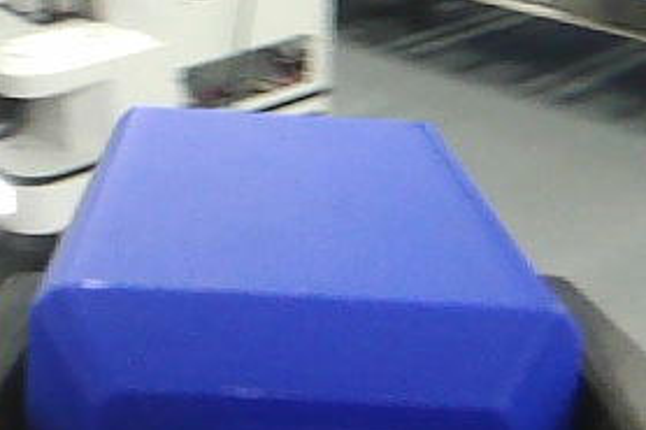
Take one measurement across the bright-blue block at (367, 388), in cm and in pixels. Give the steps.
True size ~ 4.6 cm
Edges: (26, 388), (582, 388)
Apparent size = 582 - 26 = 556 px
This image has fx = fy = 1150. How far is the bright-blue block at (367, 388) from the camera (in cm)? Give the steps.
Depth = focal length * true size / apparent size = 1150 * 4.6 / 556 = 9.5 cm
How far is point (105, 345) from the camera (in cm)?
9.0
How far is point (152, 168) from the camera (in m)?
0.12
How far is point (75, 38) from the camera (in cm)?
197.9
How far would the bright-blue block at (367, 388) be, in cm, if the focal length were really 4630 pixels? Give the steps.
Depth = focal length * true size / apparent size = 4630 * 4.6 / 556 = 38.3 cm
